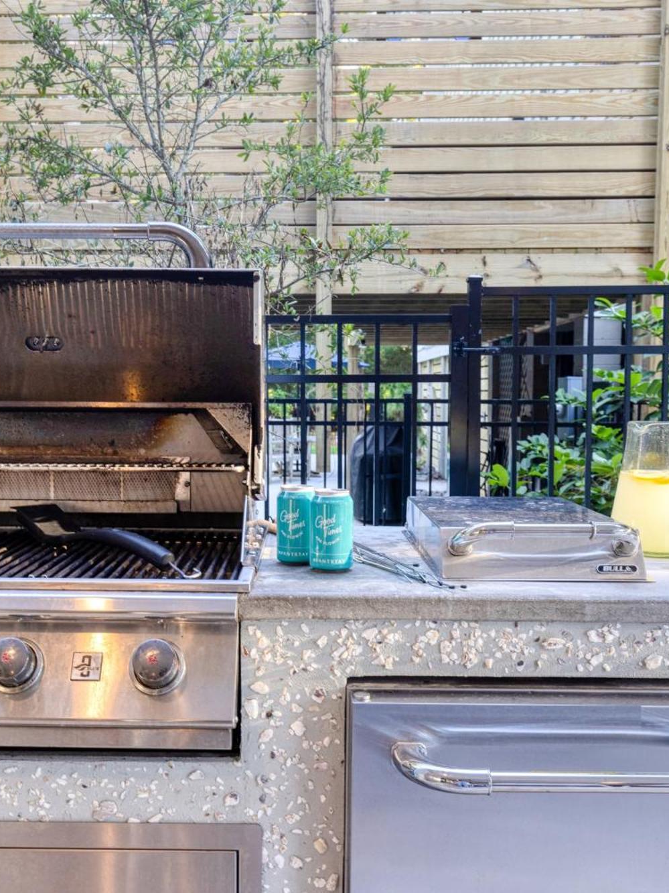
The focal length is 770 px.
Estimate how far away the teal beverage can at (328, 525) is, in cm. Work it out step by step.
Opposite edges: (331, 489), (329, 571)
Physical size: about 17.7 cm
Apparent size = sqrt((331 - 329)^2 + (571 - 489)^2) = 82 px
Depth = focal length * physical size / apparent size = 770 * 17.7 / 82 = 166.2 cm
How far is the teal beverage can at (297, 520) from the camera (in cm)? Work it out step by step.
Opposite edges: (295, 485), (290, 564)
Physical size: about 17.8 cm
Apparent size = sqrt((295 - 290)^2 + (564 - 485)^2) = 79 px
Depth = focal length * physical size / apparent size = 770 * 17.8 / 79 = 173.5 cm
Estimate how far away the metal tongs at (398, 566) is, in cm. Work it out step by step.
Opposite edges: (352, 549), (458, 588)
Physical size: about 24.7 cm
Apparent size = sqrt((458 - 352)^2 + (588 - 549)^2) = 113 px
Depth = focal length * physical size / apparent size = 770 * 24.7 / 113 = 168.3 cm
